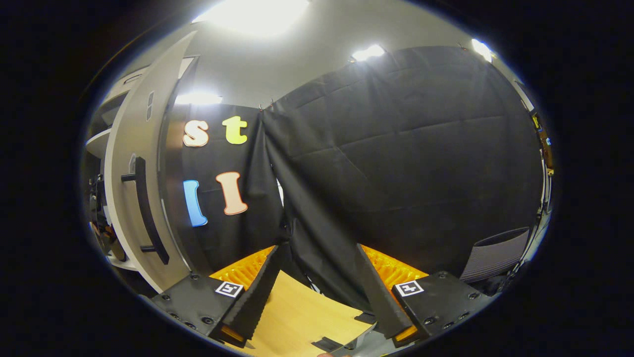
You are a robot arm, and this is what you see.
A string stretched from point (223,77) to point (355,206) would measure 2.30 m.
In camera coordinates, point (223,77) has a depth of 1.35 m.
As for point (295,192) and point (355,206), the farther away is point (295,192).
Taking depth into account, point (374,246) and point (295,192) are 0.53 m apart.
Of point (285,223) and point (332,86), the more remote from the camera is point (285,223).
